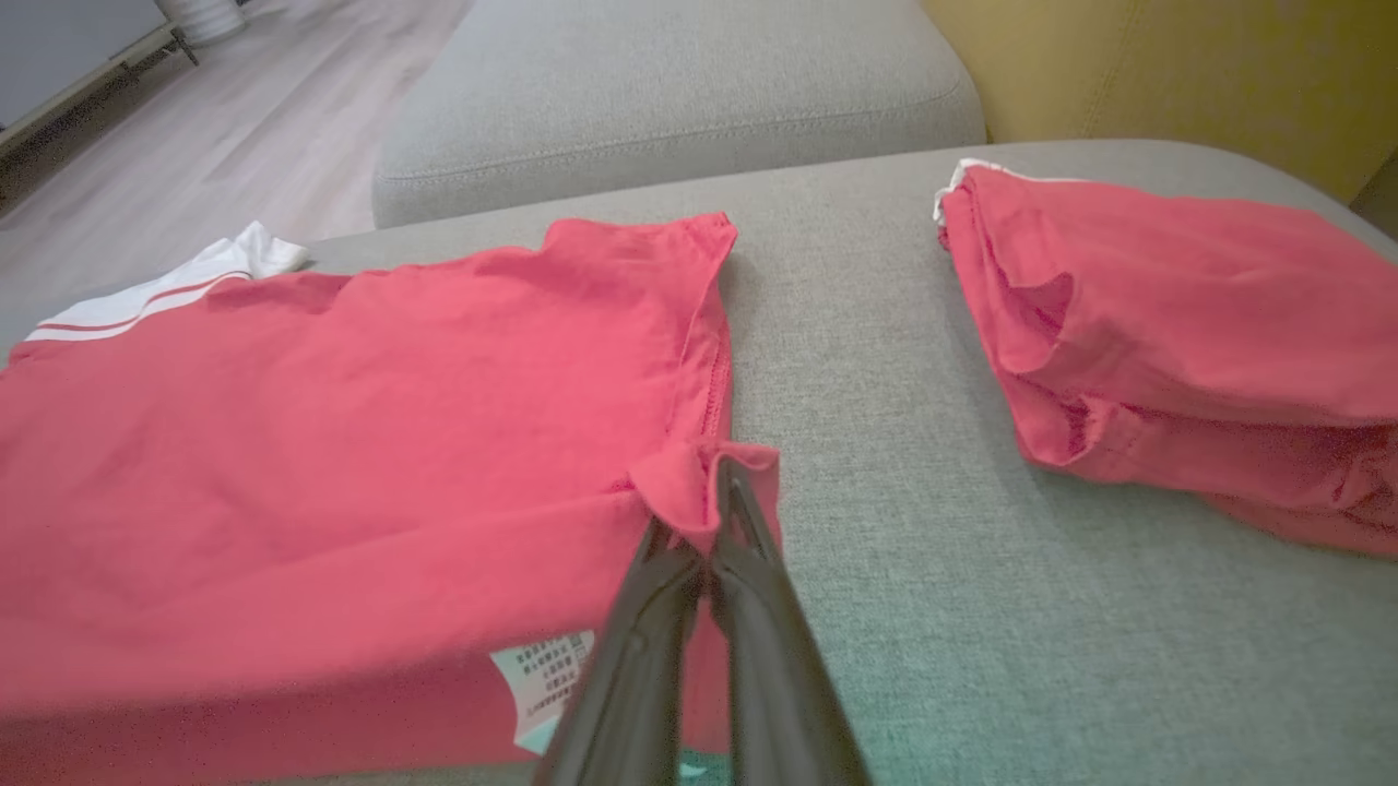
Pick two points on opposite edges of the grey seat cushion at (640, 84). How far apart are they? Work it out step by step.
Physical span ≈ 49.8 cm
Opposite edges: (395, 119), (944, 41)
Span in pixels = sqrt((944 - 395)^2 + (119 - 41)^2) = 555 px
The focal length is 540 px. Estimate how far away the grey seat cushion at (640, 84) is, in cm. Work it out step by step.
Depth = focal length * physical span / span in pixels = 540 * 49.8 / 555 = 48.5 cm
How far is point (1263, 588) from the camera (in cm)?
14.0
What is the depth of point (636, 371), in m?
0.196
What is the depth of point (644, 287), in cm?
21.4
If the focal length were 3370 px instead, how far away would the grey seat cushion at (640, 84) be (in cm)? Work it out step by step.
Depth = focal length * physical span / span in pixels = 3370 * 49.8 / 555 = 302.4 cm
